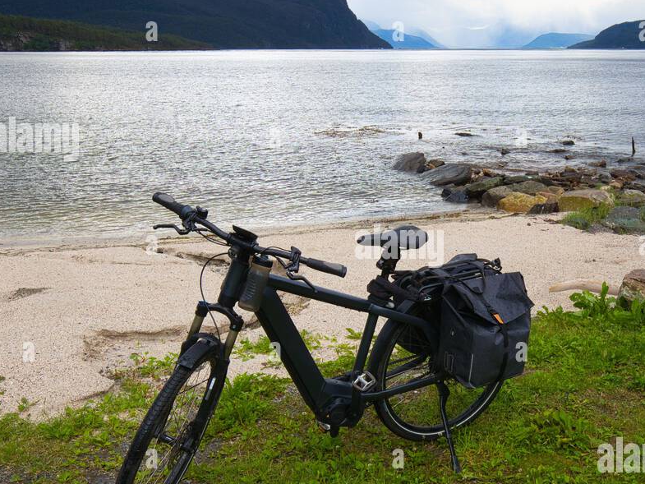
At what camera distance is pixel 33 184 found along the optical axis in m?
23.6

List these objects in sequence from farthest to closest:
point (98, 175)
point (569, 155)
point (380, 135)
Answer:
point (380, 135)
point (569, 155)
point (98, 175)

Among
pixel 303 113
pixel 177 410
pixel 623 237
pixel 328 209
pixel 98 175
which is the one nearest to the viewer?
pixel 177 410

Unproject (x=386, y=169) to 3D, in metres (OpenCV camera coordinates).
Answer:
(2.64, -2.94, 28.57)

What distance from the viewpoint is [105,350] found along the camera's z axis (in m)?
7.77

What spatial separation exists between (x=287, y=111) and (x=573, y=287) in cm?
4827

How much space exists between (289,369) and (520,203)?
53.8 ft

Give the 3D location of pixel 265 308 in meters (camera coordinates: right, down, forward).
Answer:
(-0.36, 0.43, 4.57)

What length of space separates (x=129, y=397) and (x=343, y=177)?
20283 millimetres

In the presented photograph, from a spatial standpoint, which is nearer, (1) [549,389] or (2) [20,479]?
(2) [20,479]

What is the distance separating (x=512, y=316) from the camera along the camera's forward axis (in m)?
5.11

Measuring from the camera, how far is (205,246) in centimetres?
1360

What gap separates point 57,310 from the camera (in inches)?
357

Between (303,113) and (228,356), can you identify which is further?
(303,113)

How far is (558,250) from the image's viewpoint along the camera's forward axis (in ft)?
40.9

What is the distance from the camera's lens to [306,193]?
2290cm

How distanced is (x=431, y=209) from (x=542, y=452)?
15.9 metres

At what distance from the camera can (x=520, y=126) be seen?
46.0 m

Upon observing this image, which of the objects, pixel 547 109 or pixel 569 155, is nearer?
pixel 569 155

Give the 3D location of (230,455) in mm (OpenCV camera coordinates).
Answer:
(-721, 1684, 5517)

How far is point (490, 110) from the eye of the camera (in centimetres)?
5826

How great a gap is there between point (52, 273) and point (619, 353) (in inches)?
328

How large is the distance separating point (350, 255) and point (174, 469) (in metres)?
8.28
